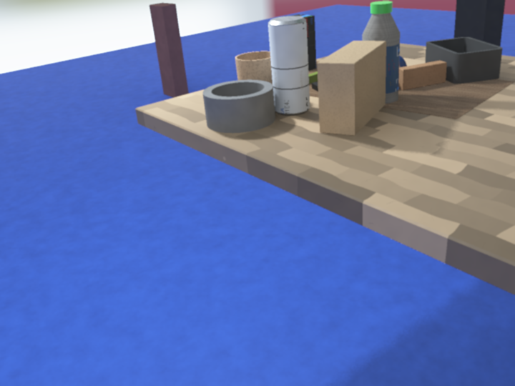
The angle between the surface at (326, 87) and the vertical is 0°.
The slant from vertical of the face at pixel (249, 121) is 0°.
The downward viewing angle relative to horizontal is 26°.
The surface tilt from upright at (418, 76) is 0°.
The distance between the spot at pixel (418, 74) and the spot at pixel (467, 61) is 8cm.
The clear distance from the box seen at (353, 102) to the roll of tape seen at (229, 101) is 8cm.
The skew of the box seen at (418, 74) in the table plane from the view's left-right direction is 19°.
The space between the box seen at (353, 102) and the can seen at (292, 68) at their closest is 5cm.
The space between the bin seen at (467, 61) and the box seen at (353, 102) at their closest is 15cm.
